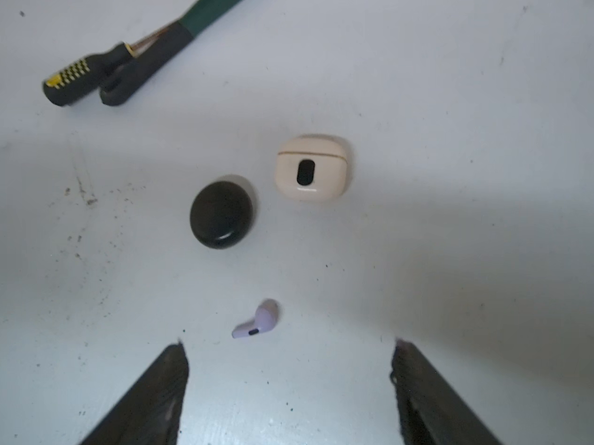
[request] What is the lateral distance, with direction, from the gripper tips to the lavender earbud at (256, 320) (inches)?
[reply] 0.8 in to the left
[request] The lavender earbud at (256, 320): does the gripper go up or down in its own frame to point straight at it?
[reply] down
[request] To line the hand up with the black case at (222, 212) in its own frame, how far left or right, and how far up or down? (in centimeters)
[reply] 4.7 cm to the left, then 3.8 cm down
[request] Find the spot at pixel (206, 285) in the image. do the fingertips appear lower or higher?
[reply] lower
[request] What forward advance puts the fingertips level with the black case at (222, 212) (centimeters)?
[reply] 14.0 cm
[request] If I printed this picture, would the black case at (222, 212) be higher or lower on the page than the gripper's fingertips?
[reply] higher
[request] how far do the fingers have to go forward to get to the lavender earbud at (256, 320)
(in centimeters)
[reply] 9.1 cm
